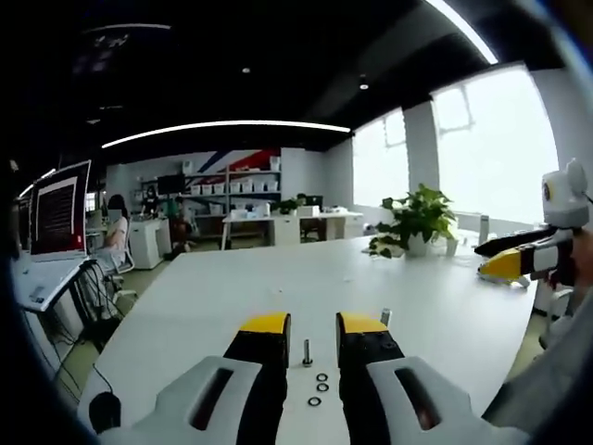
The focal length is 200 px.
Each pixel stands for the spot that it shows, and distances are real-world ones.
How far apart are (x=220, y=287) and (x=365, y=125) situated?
4.576 m

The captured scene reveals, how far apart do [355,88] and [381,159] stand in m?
1.546

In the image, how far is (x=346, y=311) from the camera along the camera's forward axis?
1.437 ft

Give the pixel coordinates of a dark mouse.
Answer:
[105, 408]

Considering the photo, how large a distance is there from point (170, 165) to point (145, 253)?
2.706 m

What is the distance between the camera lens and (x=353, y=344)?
0.075 meters

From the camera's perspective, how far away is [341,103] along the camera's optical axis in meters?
3.349

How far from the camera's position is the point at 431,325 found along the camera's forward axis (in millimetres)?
327

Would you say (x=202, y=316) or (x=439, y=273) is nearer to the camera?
(x=202, y=316)

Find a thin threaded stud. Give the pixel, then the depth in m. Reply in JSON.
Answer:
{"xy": [307, 352], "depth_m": 0.263}

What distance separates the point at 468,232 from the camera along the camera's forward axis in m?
1.374

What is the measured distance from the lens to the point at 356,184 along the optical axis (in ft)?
14.914

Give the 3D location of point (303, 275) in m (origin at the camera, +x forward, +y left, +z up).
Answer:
(0.683, 0.020, -0.179)

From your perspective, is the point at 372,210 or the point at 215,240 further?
the point at 215,240

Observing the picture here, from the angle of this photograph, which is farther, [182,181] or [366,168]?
[366,168]

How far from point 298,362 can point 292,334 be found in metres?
0.085

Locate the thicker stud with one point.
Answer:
(384, 318)

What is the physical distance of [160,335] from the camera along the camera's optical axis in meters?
0.279

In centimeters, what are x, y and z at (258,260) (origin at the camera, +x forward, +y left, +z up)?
(87.2, 23.5, -15.9)

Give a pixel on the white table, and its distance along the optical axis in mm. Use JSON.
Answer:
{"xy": [278, 287], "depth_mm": 577}

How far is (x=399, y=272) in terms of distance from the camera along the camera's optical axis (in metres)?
0.672
